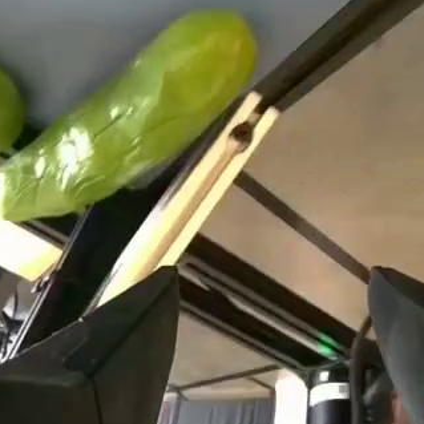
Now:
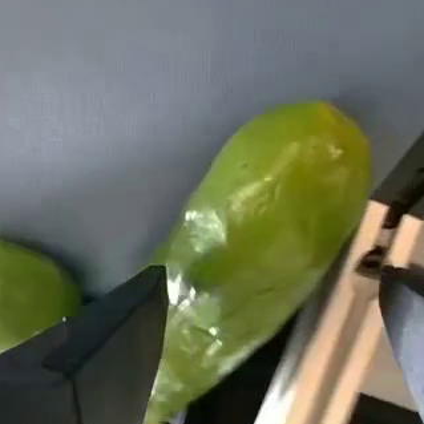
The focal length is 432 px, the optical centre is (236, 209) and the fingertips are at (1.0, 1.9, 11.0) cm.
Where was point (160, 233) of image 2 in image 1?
[102, 76]
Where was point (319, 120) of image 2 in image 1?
[232, 23]
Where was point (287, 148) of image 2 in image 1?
[210, 36]
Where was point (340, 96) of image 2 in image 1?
[248, 11]
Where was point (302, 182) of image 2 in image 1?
[213, 61]
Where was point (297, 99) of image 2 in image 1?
[220, 4]
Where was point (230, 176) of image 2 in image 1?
[170, 42]
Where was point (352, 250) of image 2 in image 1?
[232, 120]
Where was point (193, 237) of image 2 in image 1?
[137, 74]
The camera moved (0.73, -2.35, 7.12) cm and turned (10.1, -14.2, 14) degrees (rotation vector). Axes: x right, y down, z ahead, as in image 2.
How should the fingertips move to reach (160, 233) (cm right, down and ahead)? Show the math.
In image 1: (102, 76)
Lens distortion: small
With the camera's turn undone = (102, 76) rotated by (-10.1, 14.2, -14) degrees = (198, 181)
Shift in y = 181 - 233 = -52 px
Pixels from centre = 181 - 209 = -28 px
Depth = (focal length * move down - pixels from centre * move ahead) / shift = (432 * (-2.35) - (-28) * 7.12) / (-52) = (-1015.2 - (-199.36)) / (-52) = -815.84 / (-52) = 15.7 cm
Right of the camera = (x - centre x) * depth / focal length = (160 - 236) * 15.7 / 432 = -2.8 cm
Down from the camera = (y - centre y) * depth / focal length = (233 - 209) * 15.7 / 432 = 0.9 cm
From the fingertips = (right, down, depth) - fingertips = (-2.8, 0.9, 15.7) - (1.0, 1.9, 11.0) = (-3.8, -1.0, 4.7) cm
Would closing now pinch that exact spot? no
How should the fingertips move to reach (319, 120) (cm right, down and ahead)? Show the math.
In image 1: (232, 23)
Lens distortion: small
With the camera's turn undone = (232, 23) rotated by (-10.1, 14.2, -14) degrees = (303, 98)
Shift in y = 98 - 120 = -22 px
Pixels from centre = 98 - 209 = -111 px
Depth = (focal length * move down - pixels from centre * move ahead) / shift = (432 * (-2.35) - (-111) * 7.12) / (-22) = (-1015.2 - (-790.32)) / (-22) = -224.88 / (-22) = 10.2 cm
Right of the camera = (x - centre x) * depth / focal length = (319 - 236) * 10.2 / 432 = 2.0 cm
Down from the camera = (y - centre y) * depth / focal length = (120 - 209) * 10.2 / 432 = -2.1 cm
From the fingertips = (right, down, depth) - fingertips = (2.0, -2.1, 10.2) - (1.0, 1.9, 11.0) = (1.0, -4.0, -0.8) cm
Would closing now pinch that exact spot? no
